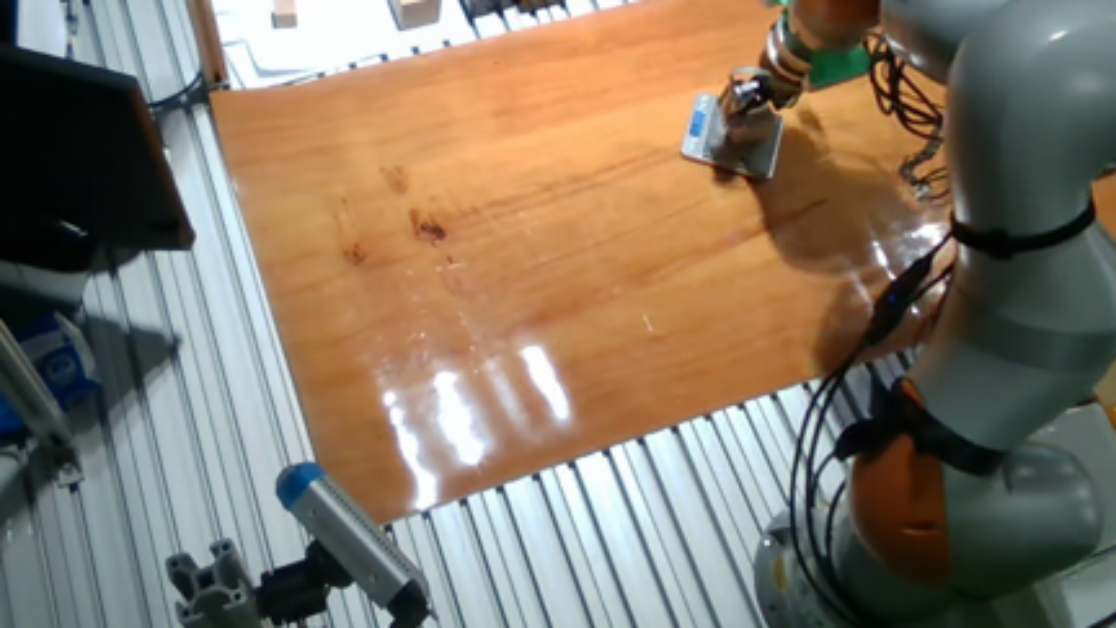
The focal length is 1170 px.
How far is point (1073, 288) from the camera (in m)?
0.870
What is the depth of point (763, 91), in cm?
144.8
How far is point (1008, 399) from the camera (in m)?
0.914
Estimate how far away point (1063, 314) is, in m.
0.879
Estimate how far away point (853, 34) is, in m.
1.258
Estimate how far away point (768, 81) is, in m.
1.425
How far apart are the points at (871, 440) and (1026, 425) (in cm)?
12.5
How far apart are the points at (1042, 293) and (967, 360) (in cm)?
8.4
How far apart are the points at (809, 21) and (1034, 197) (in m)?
0.484
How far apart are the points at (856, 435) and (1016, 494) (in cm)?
13.5
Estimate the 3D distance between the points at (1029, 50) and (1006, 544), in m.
0.407
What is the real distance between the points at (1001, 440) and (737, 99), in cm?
62.7
